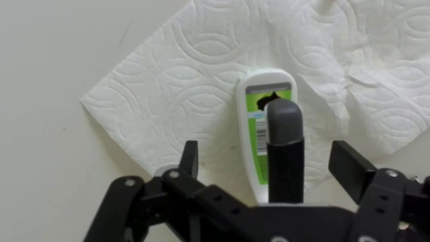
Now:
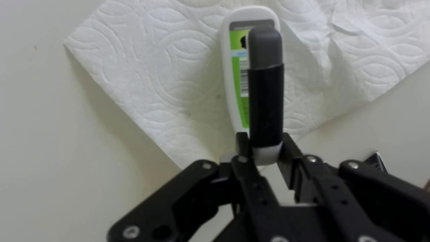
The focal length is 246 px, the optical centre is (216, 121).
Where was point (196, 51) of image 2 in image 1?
[212, 104]
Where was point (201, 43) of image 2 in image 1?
[216, 98]
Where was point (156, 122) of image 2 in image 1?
hidden
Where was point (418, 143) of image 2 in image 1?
out of view
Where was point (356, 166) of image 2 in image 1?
on the gripper
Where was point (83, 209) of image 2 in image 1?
out of view
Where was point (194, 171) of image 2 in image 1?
on the gripper
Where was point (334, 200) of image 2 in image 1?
on the gripper
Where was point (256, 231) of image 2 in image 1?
on the gripper
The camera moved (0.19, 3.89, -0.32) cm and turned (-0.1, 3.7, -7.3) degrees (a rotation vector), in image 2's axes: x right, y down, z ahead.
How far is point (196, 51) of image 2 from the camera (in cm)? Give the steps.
Same point in image 1: (212, 104)
Lens distortion: small
Without the rotation = (212, 104) rotated by (0.1, -3.7, 7.3) degrees = (198, 102)
Disparity in y = 102 − 51 = 51 px
Pixels from centre = 102 − 121 = -19 px
Depth = (focal length × move down − pixels from centre × move ahead) ÷ disparity = (246 × 3.89 − (-19) × (-0.32)) ÷ 51 = (956.94 − 6.08) ÷ 51 = 950.86 ÷ 51 = 18.6 cm
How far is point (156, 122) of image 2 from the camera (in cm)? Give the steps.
Same point in image 1: hidden, so can't triangulate
Depth by eye ≈ 20.2 cm
